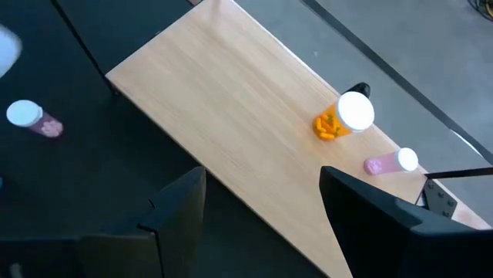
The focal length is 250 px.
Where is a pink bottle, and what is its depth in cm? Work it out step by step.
Pixel: (389, 161)
Endpoints: (364, 163), (417, 158)
Size in pixels = √((417 − 364)² + (163 − 158)²) = 53 px
Physical size ≈ 6.3 cm
Distance = focal length × physical size / size in pixels = 250 × 6.3 / 53 = 29.7 cm
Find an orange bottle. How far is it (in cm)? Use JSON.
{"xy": [344, 116], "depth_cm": 27.1}
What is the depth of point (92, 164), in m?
0.304
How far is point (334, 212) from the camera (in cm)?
9.3
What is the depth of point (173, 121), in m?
0.295
